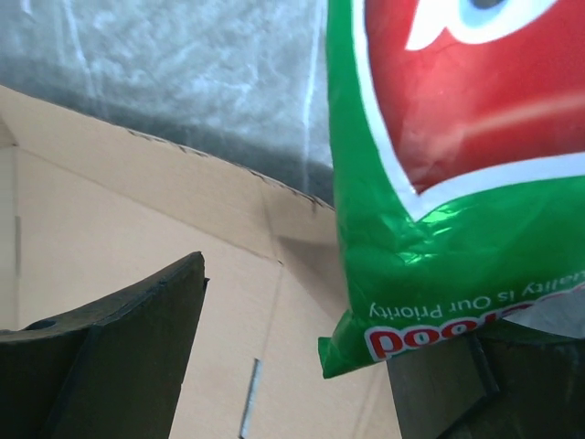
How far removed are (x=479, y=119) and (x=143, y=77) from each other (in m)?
0.211

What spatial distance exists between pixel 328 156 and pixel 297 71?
0.042 meters

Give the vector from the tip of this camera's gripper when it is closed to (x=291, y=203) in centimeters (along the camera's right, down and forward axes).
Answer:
(0.2, -2.4, -0.9)

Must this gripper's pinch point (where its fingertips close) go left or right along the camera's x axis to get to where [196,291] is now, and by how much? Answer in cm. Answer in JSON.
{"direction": "left", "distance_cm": 3.5}

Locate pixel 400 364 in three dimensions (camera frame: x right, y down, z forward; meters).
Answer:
(0.031, 0.045, 0.109)

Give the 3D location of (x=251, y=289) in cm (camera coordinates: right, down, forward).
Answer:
(-2.6, 4.0, 19.8)

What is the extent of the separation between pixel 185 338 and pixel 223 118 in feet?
0.378

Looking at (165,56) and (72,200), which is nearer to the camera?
(165,56)

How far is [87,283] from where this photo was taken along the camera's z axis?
0.276m

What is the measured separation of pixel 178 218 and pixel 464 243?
0.184 meters

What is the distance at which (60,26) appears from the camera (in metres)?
0.245

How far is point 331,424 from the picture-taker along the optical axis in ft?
0.610

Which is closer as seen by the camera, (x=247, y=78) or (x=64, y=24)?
(x=247, y=78)

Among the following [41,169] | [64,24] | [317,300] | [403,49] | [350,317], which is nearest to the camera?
[403,49]

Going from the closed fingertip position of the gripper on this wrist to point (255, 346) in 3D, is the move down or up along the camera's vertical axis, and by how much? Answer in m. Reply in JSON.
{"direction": "down", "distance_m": 0.054}

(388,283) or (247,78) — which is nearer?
(388,283)

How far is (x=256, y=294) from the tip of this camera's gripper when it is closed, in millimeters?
56

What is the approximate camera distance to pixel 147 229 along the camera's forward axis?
23.2 centimetres

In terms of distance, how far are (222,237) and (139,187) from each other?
0.063 metres

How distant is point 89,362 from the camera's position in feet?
0.230

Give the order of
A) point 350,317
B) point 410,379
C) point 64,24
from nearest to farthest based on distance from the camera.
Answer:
1. point 350,317
2. point 410,379
3. point 64,24

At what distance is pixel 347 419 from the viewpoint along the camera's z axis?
181 millimetres

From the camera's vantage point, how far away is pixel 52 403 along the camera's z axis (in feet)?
0.205

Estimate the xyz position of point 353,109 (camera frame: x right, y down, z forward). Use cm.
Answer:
(0.9, -1.9, 6.3)

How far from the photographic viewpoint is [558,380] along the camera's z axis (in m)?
0.047

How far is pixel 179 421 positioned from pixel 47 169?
8.44 inches

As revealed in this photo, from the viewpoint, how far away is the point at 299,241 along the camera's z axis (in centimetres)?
15.7
